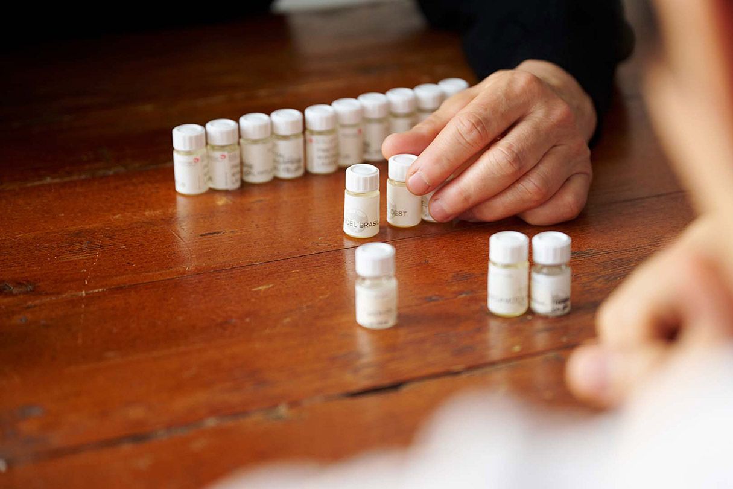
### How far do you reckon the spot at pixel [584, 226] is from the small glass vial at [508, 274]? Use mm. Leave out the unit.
143

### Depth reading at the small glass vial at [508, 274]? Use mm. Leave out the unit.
764

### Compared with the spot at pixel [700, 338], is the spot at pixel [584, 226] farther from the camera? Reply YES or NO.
YES

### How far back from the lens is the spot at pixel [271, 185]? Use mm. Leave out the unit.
962

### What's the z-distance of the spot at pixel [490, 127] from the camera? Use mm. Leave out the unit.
874

